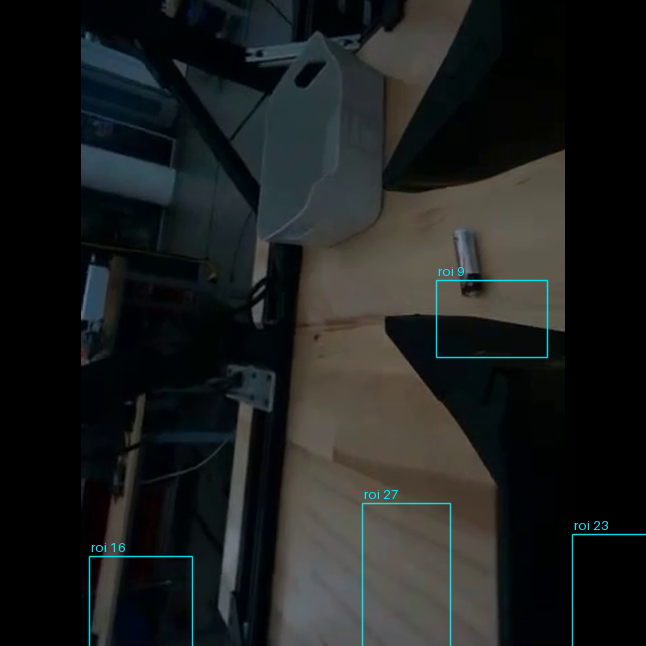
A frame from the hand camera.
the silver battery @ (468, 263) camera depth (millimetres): 304
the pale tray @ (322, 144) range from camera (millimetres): 534
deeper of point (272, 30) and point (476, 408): point (272, 30)
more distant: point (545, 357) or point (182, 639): point (182, 639)
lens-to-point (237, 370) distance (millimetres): 650
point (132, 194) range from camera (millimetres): 4923
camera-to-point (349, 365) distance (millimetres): 446
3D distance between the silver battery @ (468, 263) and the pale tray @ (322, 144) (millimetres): 311
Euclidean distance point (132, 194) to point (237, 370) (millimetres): 4995
